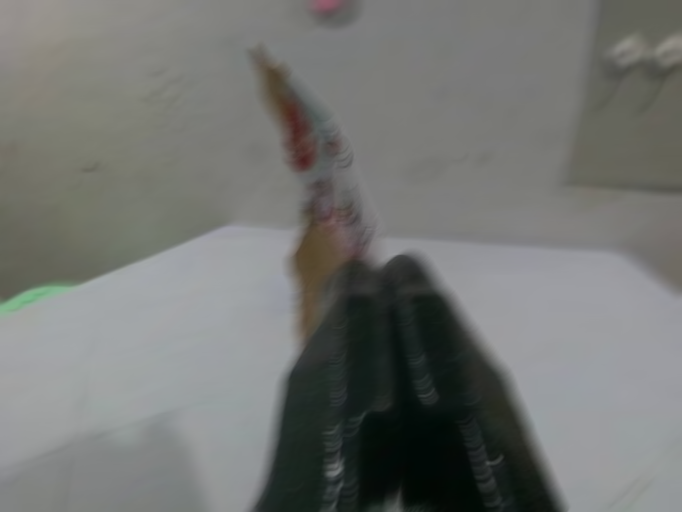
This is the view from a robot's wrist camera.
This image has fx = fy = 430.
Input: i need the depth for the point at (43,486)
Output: about 24.1 cm
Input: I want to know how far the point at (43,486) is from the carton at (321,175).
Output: about 24.1 cm
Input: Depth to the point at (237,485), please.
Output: about 24.3 cm
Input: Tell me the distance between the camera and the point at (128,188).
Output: about 97.3 cm
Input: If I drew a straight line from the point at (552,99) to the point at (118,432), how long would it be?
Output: about 86.0 cm
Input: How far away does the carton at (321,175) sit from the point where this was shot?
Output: about 14.8 cm
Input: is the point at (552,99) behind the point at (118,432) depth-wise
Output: yep
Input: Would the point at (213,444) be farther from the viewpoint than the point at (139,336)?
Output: nope
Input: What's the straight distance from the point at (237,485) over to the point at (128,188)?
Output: about 88.3 cm
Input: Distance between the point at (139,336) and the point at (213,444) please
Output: about 19.5 cm
